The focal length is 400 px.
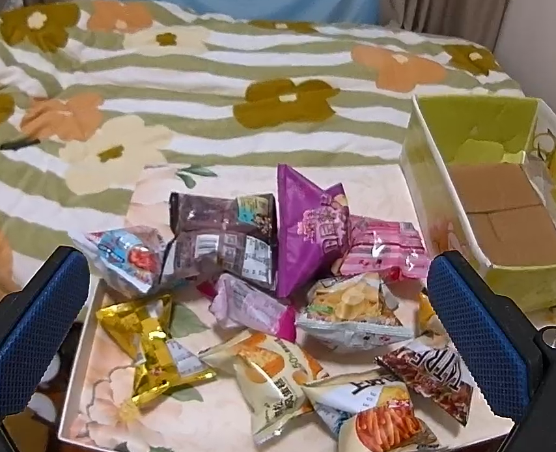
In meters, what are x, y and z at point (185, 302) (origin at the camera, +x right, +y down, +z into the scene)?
(-0.105, 0.092, 0.456)

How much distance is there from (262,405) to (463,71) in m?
1.21

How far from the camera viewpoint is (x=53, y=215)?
757mm

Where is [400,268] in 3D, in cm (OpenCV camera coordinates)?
(13.6, 5.1, 43.9)

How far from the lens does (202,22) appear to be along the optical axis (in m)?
1.28

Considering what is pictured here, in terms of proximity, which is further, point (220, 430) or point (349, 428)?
point (220, 430)

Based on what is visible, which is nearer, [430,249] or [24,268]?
[430,249]

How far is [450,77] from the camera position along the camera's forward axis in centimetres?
111.9

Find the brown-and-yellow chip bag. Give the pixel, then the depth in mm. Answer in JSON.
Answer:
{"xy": [432, 373], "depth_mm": 354}

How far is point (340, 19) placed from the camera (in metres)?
1.58

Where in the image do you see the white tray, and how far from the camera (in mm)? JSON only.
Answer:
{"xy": [103, 396], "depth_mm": 369}

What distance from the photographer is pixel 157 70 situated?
1049 millimetres

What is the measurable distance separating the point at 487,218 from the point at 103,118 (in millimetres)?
906

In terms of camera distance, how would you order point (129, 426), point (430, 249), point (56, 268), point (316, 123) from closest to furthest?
1. point (56, 268)
2. point (129, 426)
3. point (430, 249)
4. point (316, 123)

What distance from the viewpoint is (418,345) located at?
0.38 meters

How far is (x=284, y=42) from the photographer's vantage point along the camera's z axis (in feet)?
3.90

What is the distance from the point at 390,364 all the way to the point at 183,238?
9.82 inches

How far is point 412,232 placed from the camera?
18.00 inches

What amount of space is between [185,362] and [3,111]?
893mm
